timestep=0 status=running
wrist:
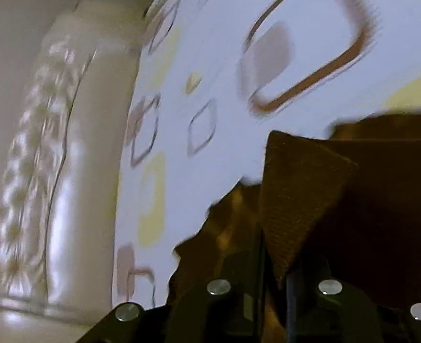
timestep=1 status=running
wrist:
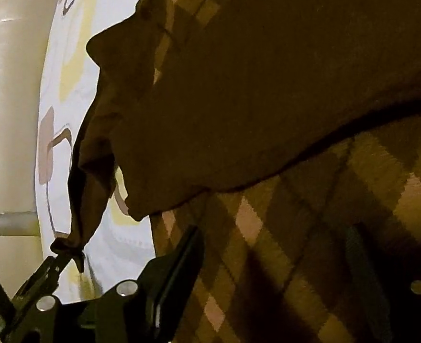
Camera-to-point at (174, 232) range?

Around 20.6 centimeters

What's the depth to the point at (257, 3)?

Around 14.3 centimeters

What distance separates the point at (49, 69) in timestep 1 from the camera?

Around 69.9 centimeters

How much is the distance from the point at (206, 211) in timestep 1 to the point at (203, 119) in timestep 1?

Around 5.4 centimeters

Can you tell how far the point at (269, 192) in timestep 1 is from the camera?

Around 14.1 centimeters

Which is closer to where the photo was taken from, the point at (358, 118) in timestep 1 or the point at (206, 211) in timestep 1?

The point at (358, 118) in timestep 1

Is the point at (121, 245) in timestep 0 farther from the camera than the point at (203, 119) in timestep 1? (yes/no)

Yes

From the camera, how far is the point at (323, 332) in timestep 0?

Around 6.4 centimeters

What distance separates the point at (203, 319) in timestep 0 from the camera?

Around 7.1 centimeters

